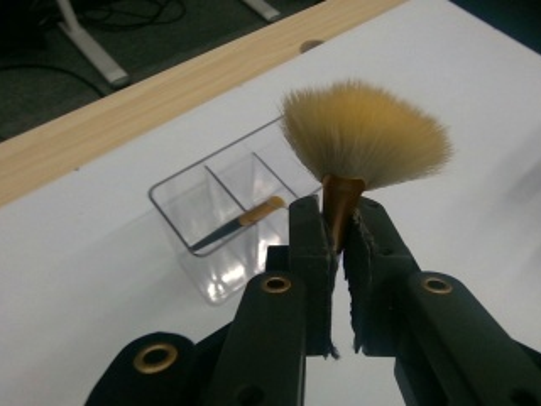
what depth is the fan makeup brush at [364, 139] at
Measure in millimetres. 89 mm
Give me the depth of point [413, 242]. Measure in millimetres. 340 mm
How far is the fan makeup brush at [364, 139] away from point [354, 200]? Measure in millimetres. 16 mm
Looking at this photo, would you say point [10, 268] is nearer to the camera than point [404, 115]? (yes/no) No
